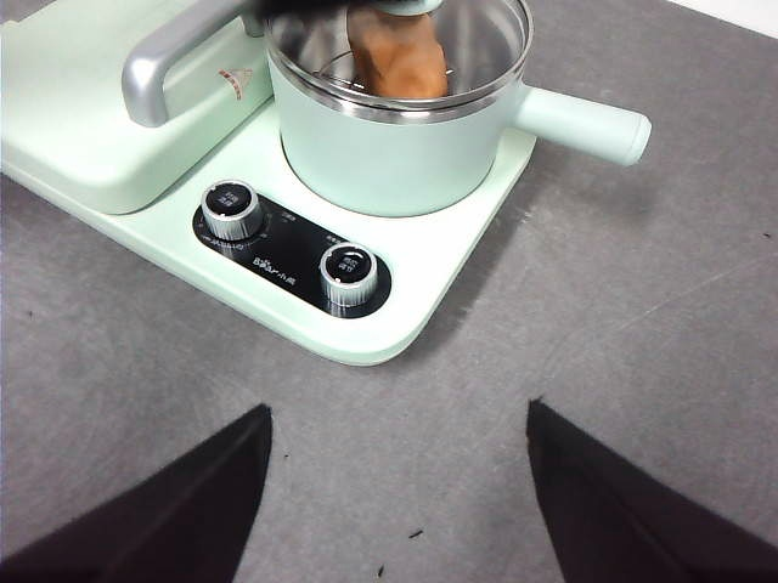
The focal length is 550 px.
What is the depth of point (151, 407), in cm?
33.7
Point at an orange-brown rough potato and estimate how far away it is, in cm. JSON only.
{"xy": [398, 51], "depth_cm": 32.3}
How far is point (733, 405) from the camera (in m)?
0.365
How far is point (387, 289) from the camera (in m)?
0.328
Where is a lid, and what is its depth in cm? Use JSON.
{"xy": [484, 35], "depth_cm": 35.7}
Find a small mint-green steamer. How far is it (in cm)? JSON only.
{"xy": [379, 157], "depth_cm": 31.1}
